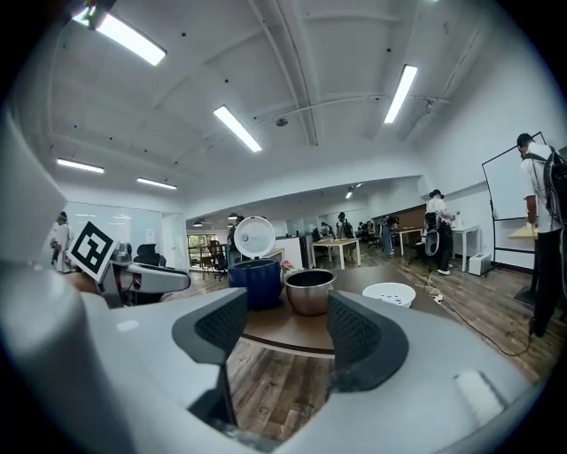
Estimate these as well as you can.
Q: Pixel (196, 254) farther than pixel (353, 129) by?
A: about 2.04 m
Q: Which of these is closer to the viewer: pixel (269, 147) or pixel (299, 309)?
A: pixel (299, 309)
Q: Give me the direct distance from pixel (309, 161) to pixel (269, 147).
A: about 1.19 m
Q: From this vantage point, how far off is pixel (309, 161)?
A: about 3.25 m
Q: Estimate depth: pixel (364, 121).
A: about 2.36 m
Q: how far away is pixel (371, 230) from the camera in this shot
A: about 4.71 m
